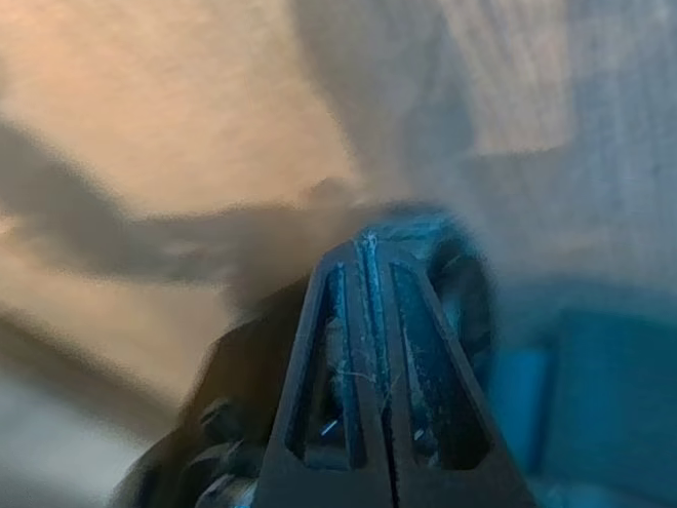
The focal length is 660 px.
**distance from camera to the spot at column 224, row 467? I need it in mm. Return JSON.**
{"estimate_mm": 360}

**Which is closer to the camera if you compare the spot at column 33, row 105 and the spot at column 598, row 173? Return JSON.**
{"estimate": "spot at column 598, row 173"}

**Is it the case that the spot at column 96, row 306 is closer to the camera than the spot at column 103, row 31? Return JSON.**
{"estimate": false}

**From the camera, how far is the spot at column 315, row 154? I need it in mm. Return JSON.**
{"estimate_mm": 414}

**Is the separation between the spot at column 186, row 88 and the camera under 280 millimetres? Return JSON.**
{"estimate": false}

